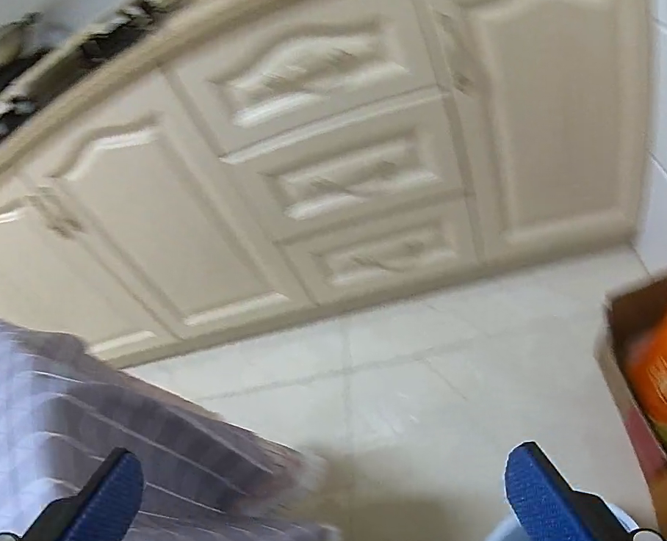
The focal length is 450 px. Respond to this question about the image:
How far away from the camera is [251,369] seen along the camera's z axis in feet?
3.71

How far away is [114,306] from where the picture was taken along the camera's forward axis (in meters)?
1.07

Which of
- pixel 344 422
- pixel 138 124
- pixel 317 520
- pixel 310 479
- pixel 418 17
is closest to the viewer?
pixel 310 479

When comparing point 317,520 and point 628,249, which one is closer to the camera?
point 317,520

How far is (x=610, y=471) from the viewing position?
26.61 inches

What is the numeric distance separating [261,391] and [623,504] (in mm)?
853

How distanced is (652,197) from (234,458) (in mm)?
936

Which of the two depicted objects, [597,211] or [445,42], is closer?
[445,42]

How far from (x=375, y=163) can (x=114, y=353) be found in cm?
94.8

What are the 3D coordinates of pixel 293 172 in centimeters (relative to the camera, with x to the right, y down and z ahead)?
(-7.2, -17.9, 81.2)

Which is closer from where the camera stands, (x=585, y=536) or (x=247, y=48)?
(x=585, y=536)

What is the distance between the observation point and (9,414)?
265mm

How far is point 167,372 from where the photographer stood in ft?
4.04

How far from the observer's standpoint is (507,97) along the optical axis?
2.274 ft

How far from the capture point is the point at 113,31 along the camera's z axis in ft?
2.75

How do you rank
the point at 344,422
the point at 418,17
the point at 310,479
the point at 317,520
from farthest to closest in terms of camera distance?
1. the point at 344,422
2. the point at 317,520
3. the point at 418,17
4. the point at 310,479

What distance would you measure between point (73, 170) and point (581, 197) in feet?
3.35

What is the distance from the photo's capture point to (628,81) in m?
0.64

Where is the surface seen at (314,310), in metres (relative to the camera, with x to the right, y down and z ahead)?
(-0.047, 0.098, 1.103)

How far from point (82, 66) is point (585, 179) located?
111.0 centimetres

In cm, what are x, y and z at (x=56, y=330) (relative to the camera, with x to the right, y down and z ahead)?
(-80.5, 15.5, 113.4)

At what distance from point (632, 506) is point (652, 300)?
1.277 ft

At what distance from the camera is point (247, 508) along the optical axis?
42.5 cm
